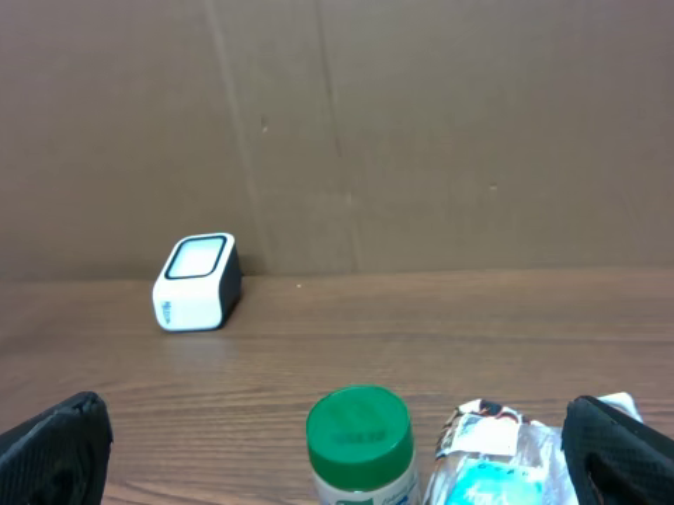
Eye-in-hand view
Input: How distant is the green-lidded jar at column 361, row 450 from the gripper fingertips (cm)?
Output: 18.0 cm.
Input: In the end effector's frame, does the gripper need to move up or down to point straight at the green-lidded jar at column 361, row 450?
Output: Down.
